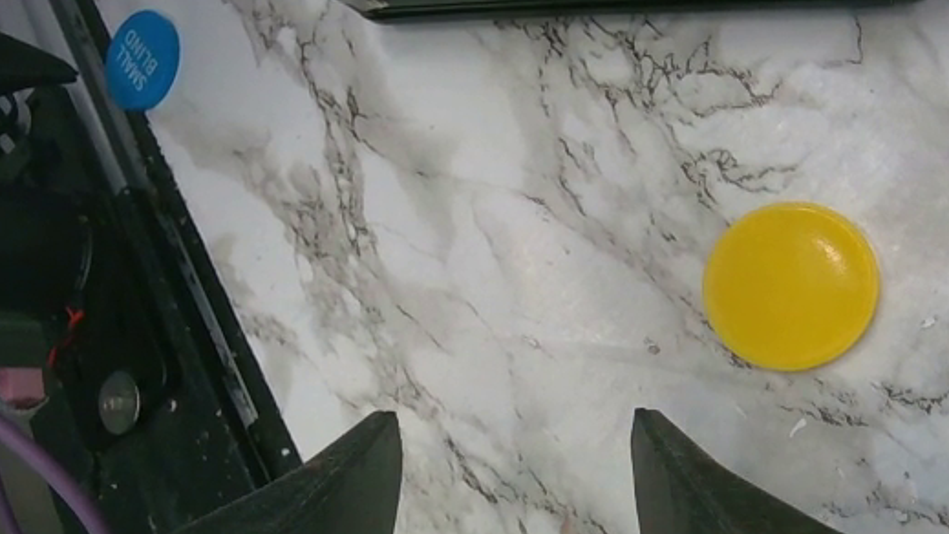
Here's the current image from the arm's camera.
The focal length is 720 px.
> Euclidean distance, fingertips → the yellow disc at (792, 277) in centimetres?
Around 10.6 cm, I'd say.
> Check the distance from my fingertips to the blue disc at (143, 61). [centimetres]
Approximately 32.0 cm.
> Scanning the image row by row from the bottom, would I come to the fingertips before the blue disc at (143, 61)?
Yes.
